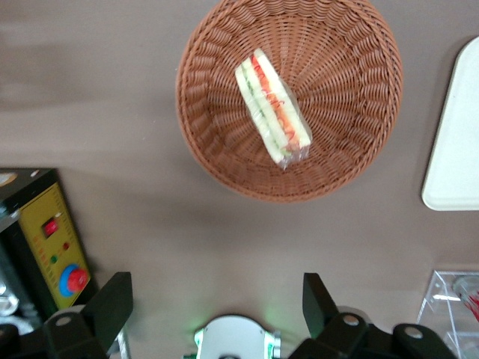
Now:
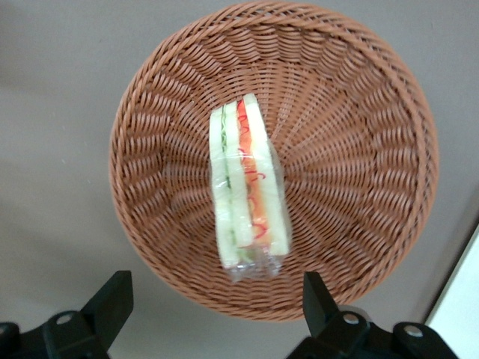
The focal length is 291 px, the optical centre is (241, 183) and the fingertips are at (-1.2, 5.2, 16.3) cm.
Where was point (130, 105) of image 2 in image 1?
[183, 84]
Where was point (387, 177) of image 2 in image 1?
[369, 75]
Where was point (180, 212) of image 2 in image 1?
[233, 147]
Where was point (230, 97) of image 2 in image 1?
[244, 55]
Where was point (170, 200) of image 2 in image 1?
[224, 141]
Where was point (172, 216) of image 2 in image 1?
[229, 151]
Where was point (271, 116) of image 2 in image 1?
[276, 59]
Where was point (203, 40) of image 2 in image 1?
[217, 24]
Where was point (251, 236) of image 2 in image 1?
[286, 139]
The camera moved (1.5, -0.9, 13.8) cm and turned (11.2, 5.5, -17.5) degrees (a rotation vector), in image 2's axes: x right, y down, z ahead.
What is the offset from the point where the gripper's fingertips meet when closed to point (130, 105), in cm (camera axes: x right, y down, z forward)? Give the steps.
Match in image 1: (183, 84)
Lens distortion: small
Corrected for the turn = (183, 84) rotated by (-11.2, -5.5, 17.5) degrees = (181, 126)
Shift in x = 181 - 130 = 51 px
Pixels from centre = 181 - 241 = -60 px
Depth = (focal length × move right - pixels from centre × move ahead) / shift = (291 × 1.5 - (-60) × 13.8) / 51 = (436.5 - (-828)) / 51 = 1264.5 / 51 = 24.8 cm
Right of the camera = (x - centre x) × depth / focal length = (130 - 241) × 24.8 / 291 = -9.5 cm
Down from the camera = (y - centre y) × depth / focal length = (105 - 183) × 24.8 / 291 = -6.6 cm
From the fingertips = (right, down, depth) - fingertips = (-9.5, -6.6, 24.8) - (-1.2, 5.2, 16.3) = (-8.3, -11.8, 8.5) cm
Would closing now pinch that exact spot? no
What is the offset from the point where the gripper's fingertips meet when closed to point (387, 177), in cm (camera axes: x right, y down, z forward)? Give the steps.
Match in image 1: (369, 75)
Lens distortion: small
Corrected for the turn = (369, 75) rotated by (-11.2, -5.5, 17.5) degrees = (349, 174)
Shift in x = 349 - 387 = -38 px
Pixels from centre = 349 - 241 = 108 px
Depth = (focal length × move right - pixels from centre × move ahead) / shift = (291 × 1.5 - 108 × 13.8) / (-38) = (436.5 - 1490.4) / (-38) = -1053.9 / (-38) = 27.7 cm
Right of the camera = (x - centre x) × depth / focal length = (387 - 241) × 27.7 / 291 = 13.9 cm
Down from the camera = (y - centre y) × depth / focal length = (177 - 183) × 27.7 / 291 = -0.6 cm
From the fingertips = (right, down, depth) - fingertips = (13.9, -0.6, 27.7) - (-1.2, 5.2, 16.3) = (15.1, -5.8, 11.4) cm
Would closing now pinch that exact spot? no
